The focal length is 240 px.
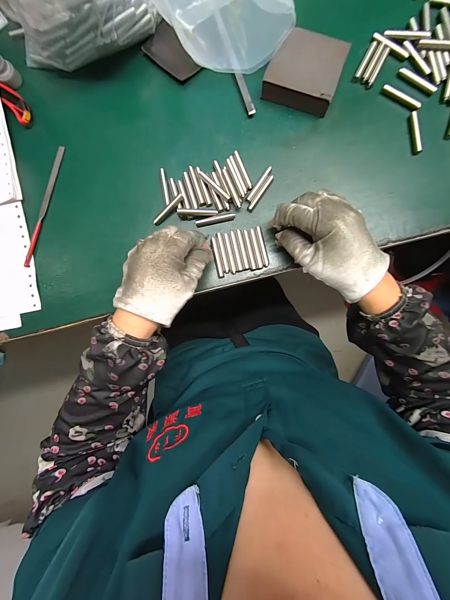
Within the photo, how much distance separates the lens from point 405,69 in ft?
0.947

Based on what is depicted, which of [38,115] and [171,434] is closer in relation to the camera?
[171,434]

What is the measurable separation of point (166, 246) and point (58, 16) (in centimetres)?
25.1

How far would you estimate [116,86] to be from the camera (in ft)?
1.041

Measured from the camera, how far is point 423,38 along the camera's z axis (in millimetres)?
284

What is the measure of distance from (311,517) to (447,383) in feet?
0.659

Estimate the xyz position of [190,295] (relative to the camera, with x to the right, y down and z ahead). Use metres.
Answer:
(-0.035, -0.005, 0.245)

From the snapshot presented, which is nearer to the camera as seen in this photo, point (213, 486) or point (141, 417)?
point (213, 486)

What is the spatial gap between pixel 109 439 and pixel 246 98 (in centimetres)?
41.7

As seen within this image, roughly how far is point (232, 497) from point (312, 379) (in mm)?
154

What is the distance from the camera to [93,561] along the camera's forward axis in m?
0.162

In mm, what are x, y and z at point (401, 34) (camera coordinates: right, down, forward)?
(209, -316, 287)

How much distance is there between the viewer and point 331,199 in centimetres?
23.8

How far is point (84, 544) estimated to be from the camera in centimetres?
16.7

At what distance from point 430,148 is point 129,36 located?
38.0 cm

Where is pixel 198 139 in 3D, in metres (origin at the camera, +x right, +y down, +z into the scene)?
(-0.034, -0.202, 0.304)

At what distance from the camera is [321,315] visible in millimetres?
562

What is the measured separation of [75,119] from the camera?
0.315 meters

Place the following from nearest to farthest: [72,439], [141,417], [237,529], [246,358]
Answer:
1. [237,529]
2. [72,439]
3. [141,417]
4. [246,358]

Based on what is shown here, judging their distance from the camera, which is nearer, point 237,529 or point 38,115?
point 237,529

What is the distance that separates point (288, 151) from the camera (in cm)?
29.4

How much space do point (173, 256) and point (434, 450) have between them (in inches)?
10.44

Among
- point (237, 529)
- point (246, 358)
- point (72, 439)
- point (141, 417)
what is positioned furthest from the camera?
point (246, 358)
